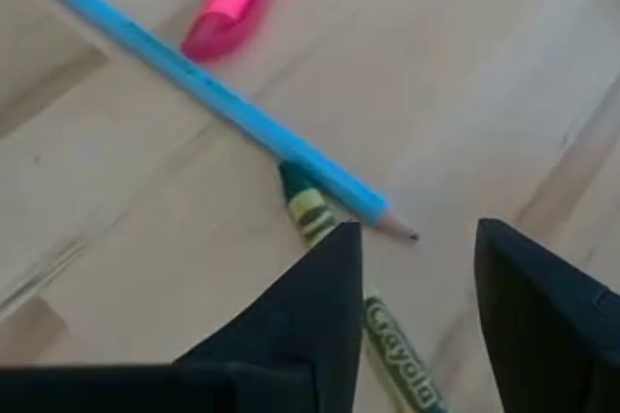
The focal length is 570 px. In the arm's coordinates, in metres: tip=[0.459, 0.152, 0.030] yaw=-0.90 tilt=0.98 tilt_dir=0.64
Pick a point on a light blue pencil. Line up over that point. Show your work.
Light blue pencil: at (289, 146)
Spot straight below the gripper: (399, 306)
Error right in the picture ≈ -0.029 m
Error up in the picture ≈ 0.042 m
Picture right, in the arm's axes = (cos(yaw), sin(yaw)) = (cos(-0.90), sin(-0.90)) = (0.622, -0.783)
Picture up, in the arm's axes = (-sin(yaw), cos(yaw)) = (0.783, 0.622)
Move = error right × picture right + error up × picture up = -0.029 × (0.622, -0.783) + 0.042 × (0.783, 0.622) = (0.015, 0.049) m
New position = tip + move = (0.459, 0.152) + (0.015, 0.049) = (0.474, 0.201) m
Length of the move = √(0.015² + 0.049²) = 0.051 m
Lined up before the move (within 0.02 m)? 0.051 ≥ 0.02, so no
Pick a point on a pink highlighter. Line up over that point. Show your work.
Pink highlighter: at (235, 7)
Spot straight below the gripper: (399, 306)
Error right in the picture ≈ -0.049 m
Error up in the picture ≈ 0.088 m
Picture right, in the arm's axes = (cos(yaw), sin(yaw)) = (cos(-0.90), sin(-0.90)) = (0.622, -0.783)
Picture up, in the arm's axes = (-sin(yaw), cos(yaw)) = (0.783, 0.622)
Move = error right × picture right + error up × picture up = -0.049 × (0.622, -0.783) + 0.088 × (0.783, 0.622) = (0.038, 0.093) m
New position = tip + move = (0.459, 0.152) + (0.038, 0.093) = (0.497, 0.245) m
Length of the move = √(0.038² + 0.093²) = 0.100 m
Lined up before the move (within 0.02 m)? 0.100 ≥ 0.02, so no
